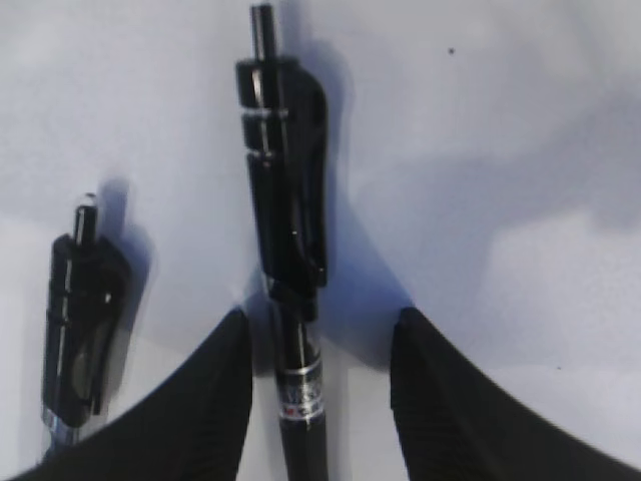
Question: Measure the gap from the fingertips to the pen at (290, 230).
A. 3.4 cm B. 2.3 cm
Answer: A.

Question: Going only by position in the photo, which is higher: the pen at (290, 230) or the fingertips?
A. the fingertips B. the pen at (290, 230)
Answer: B.

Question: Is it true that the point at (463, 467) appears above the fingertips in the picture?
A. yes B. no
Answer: B.

